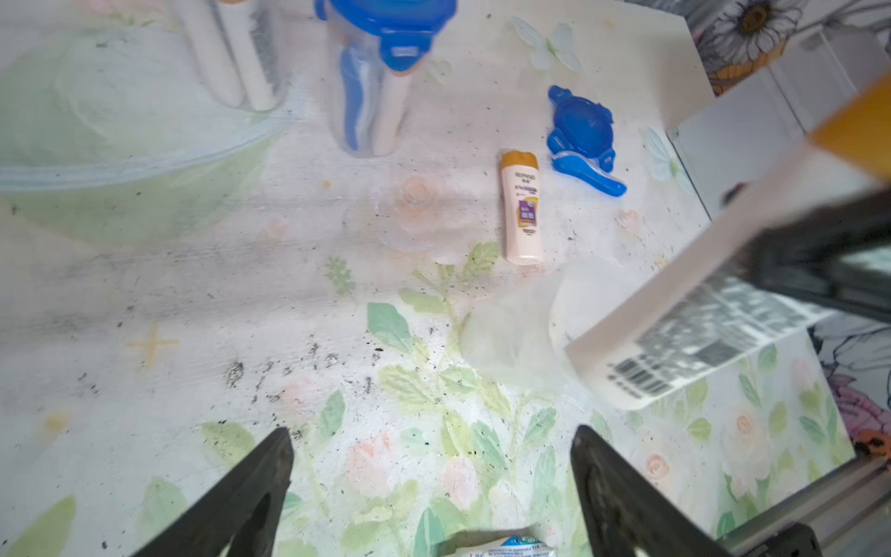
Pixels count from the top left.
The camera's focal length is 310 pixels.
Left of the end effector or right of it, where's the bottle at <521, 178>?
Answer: right
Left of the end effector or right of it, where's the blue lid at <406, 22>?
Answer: left
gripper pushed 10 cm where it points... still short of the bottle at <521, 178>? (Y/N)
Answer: Y
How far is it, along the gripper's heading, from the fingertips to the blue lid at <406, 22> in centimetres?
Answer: 16.3
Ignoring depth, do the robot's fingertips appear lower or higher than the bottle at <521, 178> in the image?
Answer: lower
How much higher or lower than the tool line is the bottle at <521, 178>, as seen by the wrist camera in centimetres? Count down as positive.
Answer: -1.7
